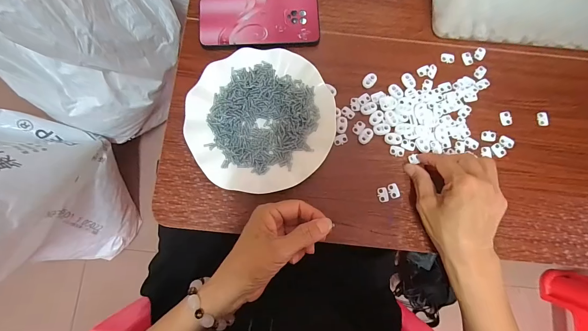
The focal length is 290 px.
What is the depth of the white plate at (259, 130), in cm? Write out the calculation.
Edges: (183, 123), (336, 122)
Real span ~ 19.5 cm
Span in pixels = sqrt((336 - 183)**2 + (123 - 122)**2) = 153 px
Distance from the camera = focal length * real span / span in pixels = 290 * 19.5 / 153 = 37.0 cm
